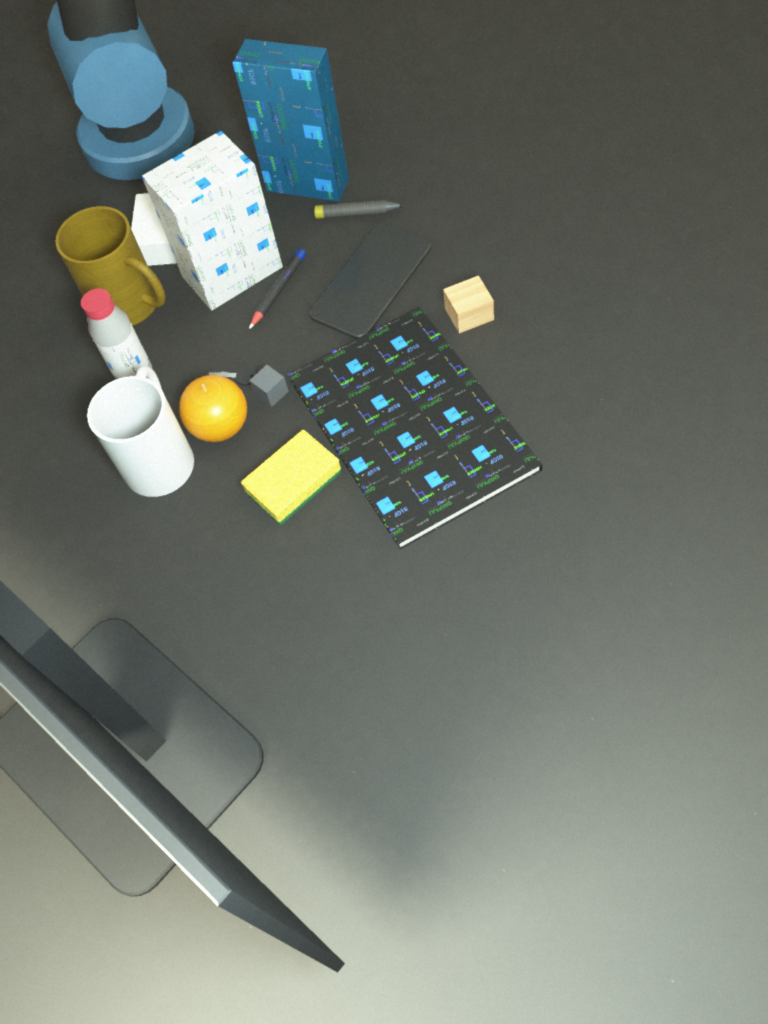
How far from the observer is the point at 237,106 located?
1.317 m

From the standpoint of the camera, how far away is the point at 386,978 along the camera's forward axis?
2.664 ft

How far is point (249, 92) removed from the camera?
3.639ft

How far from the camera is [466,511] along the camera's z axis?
1003 millimetres

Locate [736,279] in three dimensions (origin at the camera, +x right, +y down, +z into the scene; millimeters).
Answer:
(382, -252, 1105)

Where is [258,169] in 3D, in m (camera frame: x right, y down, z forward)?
(-0.155, -0.422, 1.258)

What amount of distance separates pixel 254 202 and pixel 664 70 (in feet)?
1.860

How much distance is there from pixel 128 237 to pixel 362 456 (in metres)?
0.345

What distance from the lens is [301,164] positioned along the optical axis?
118.2 centimetres

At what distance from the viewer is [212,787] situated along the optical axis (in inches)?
34.99

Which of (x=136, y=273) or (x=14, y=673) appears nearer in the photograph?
(x=14, y=673)

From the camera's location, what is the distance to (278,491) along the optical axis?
3.305ft

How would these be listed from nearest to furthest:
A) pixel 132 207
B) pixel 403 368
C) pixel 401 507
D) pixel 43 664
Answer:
pixel 43 664 → pixel 401 507 → pixel 403 368 → pixel 132 207

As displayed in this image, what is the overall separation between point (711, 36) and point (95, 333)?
0.860 m

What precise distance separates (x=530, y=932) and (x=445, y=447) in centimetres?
45.6

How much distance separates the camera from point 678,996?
0.786 meters

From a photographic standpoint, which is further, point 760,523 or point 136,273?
point 136,273
